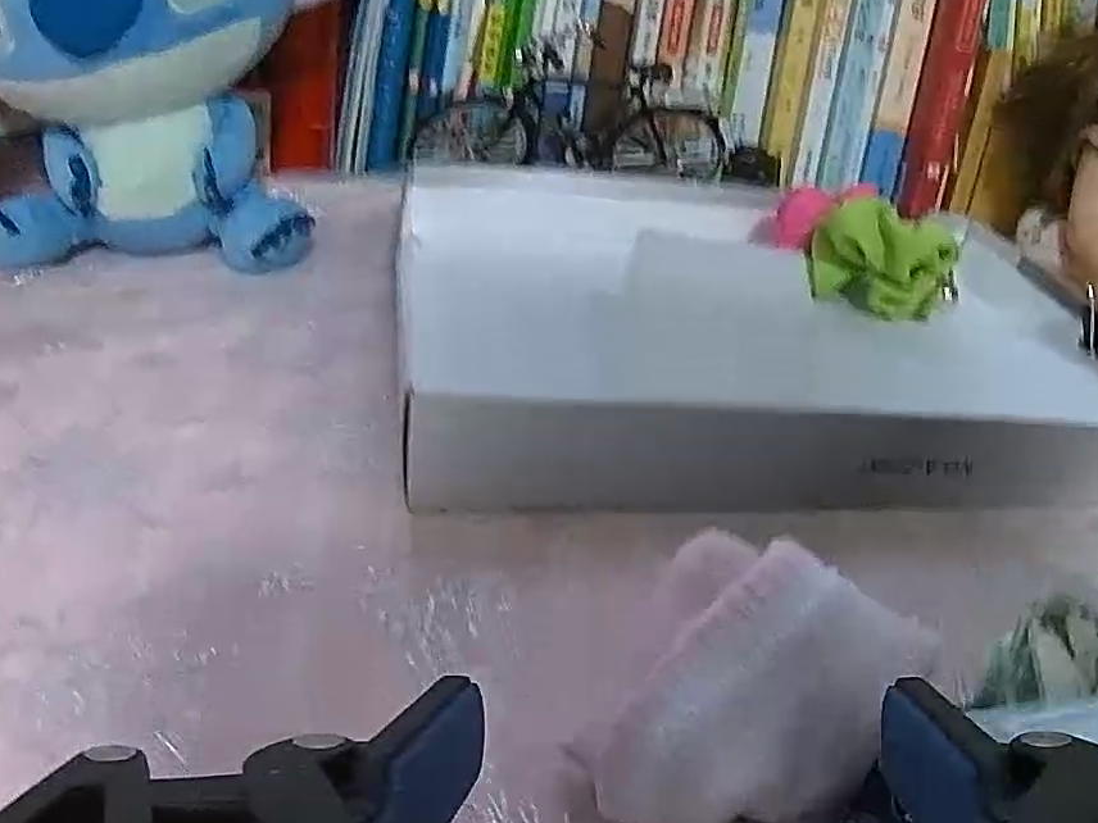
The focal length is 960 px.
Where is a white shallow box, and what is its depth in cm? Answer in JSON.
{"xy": [775, 450], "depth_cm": 27.0}
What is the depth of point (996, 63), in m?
0.54
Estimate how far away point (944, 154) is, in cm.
56.7
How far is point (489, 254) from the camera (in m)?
0.41
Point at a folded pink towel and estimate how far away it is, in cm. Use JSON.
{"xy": [761, 699], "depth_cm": 16.7}
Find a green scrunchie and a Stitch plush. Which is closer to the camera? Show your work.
Green scrunchie: pixel (883, 269), depth: about 41.0 cm
Stitch plush: pixel (130, 40), depth: about 28.7 cm
Compare the depths: 28.7 < 41.0
Closer to the camera: Stitch plush
